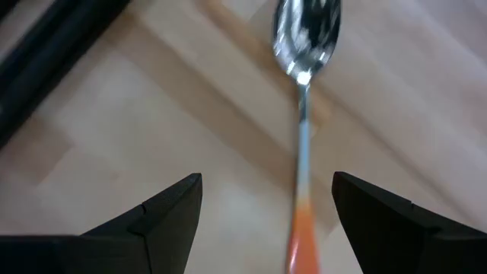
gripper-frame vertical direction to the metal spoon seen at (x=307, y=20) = up
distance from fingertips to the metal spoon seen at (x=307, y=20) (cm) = 10.8
